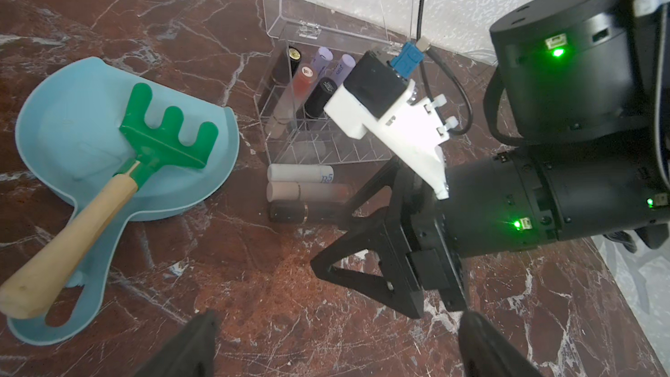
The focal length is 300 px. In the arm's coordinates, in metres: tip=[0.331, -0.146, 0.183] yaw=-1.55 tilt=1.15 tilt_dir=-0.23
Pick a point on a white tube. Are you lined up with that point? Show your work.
White tube: pixel (281, 172)
Where the gripper would land if lowered straight down: (218, 361)
Gap right in the picture ≈ 0.025 m
Gap up in the picture ≈ 0.147 m
Picture right, in the arm's axes = (cos(yaw), sin(yaw)) = (cos(-1.55), sin(-1.55)) = (0.021, -1.000)
Picture up, in the arm's axes = (-sin(yaw), cos(yaw)) = (1.000, 0.021)
Move = gap right * picture right + gap up * picture up = 0.025 * (0.021, -1.000) + 0.147 * (1.000, 0.021) = (0.148, -0.022) m
New position = tip + move = (0.331, -0.146) + (0.148, -0.022) = (0.479, -0.168) m
Length of the move = sqrt(0.148^2 + (-0.022)^2) = 0.150 m
Lined up (within 0.02 m)? 0.150 >= 0.02, so no
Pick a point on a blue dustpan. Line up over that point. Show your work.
Blue dustpan: pixel (73, 149)
Where the gripper would land if lowered straight down: (218, 361)
Gap right in the picture ≈ -0.134 m
Gap up in the picture ≈ 0.124 m
Picture right, in the arm's axes = (cos(yaw), sin(yaw)) = (cos(-1.55), sin(-1.55)) = (0.021, -1.000)
Picture up, in the arm's axes = (-sin(yaw), cos(yaw)) = (1.000, 0.021)
Move = gap right * picture right + gap up * picture up = -0.134 * (0.021, -1.000) + 0.124 * (1.000, 0.021) = (0.121, 0.137) m
New position = tip + move = (0.331, -0.146) + (0.121, 0.137) = (0.452, -0.009) m
Length of the move = sqrt(0.121^2 + 0.137^2) = 0.183 m
Lined up already (within 0.02 m)? 0.183 >= 0.02, so no
